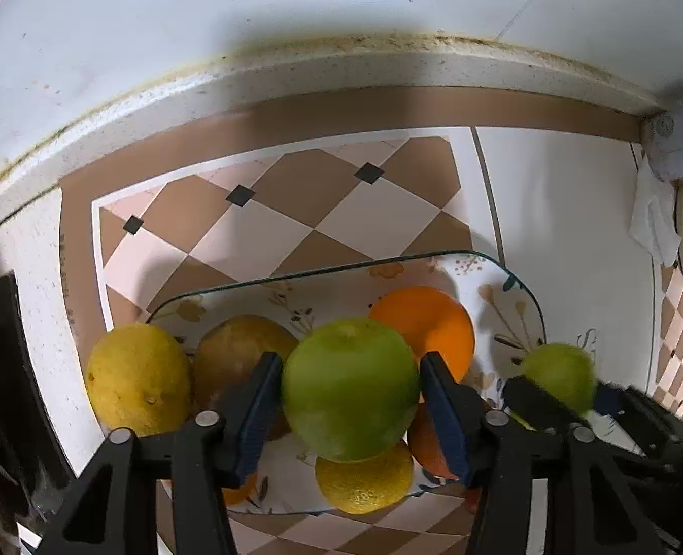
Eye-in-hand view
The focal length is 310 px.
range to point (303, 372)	9.6 centimeters
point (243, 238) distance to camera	18.5 centimeters
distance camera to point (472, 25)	13.0 centimeters
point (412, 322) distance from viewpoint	13.9 centimeters
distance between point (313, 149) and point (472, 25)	13.3 centimeters
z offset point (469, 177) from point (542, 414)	8.1 centimeters
